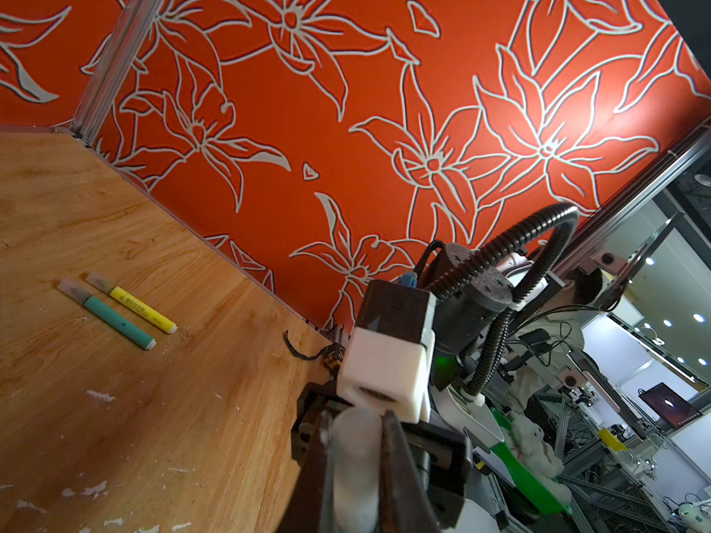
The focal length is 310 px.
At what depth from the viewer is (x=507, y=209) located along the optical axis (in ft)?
2.37

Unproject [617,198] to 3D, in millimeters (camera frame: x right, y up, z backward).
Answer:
(596, 146, -701)

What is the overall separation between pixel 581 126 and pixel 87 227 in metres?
0.96

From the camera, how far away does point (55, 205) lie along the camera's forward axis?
47.1cm

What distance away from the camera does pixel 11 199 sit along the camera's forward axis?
428 millimetres

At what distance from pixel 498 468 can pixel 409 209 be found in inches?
27.00

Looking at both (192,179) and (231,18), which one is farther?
(192,179)

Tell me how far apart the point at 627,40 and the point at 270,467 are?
95.5 cm

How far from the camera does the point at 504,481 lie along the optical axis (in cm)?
88.1

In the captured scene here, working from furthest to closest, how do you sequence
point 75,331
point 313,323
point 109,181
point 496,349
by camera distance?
point 313,323 > point 109,181 > point 75,331 > point 496,349

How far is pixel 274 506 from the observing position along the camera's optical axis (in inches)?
15.76

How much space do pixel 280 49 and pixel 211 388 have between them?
613mm

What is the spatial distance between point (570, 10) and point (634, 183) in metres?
0.37

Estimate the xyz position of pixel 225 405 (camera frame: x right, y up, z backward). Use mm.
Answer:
(-187, -186, -447)

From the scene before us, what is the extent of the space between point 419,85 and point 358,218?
298mm

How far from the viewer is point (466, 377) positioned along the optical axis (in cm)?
27.5

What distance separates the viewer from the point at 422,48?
0.61 m

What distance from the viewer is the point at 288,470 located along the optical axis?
0.45 metres

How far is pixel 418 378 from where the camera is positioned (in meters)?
0.12

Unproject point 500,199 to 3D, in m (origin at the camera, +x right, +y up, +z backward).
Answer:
(0.336, 0.146, -0.716)

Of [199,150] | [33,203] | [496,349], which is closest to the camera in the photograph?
[496,349]

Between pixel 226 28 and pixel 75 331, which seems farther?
pixel 226 28

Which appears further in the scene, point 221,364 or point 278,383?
point 278,383
